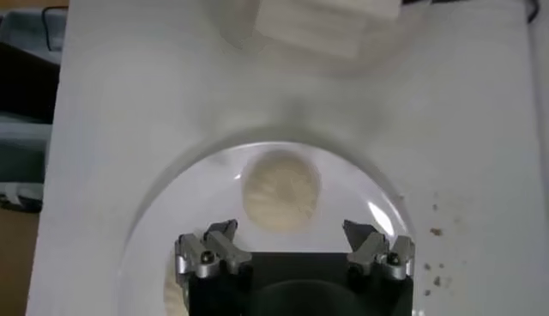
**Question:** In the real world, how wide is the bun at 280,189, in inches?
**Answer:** 3.3 in

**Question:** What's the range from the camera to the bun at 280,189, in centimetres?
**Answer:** 28.3 cm

